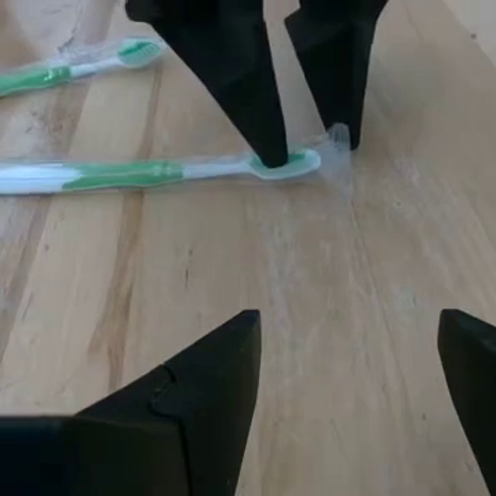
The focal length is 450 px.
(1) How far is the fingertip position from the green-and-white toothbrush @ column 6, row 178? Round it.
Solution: roughly 8 in
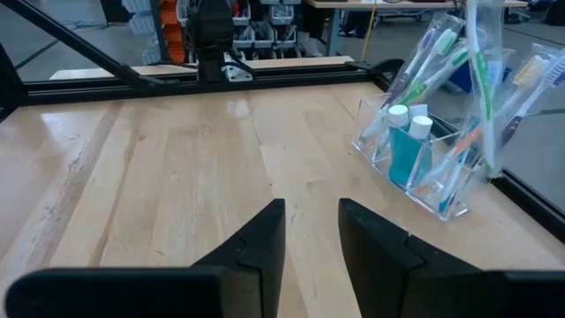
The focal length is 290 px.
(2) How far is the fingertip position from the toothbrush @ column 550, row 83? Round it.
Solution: roughly 12 in
